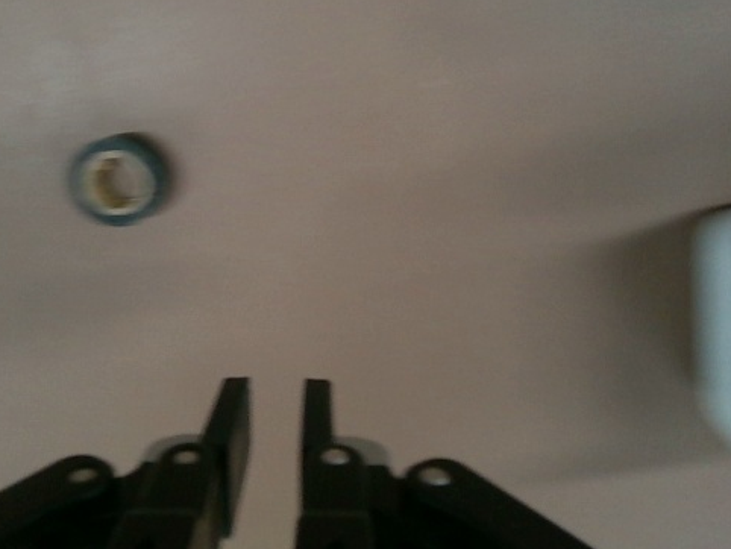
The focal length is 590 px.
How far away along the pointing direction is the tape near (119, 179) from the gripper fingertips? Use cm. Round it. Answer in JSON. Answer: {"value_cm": 19}
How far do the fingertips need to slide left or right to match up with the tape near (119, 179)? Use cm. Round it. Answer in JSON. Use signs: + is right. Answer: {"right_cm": -10}
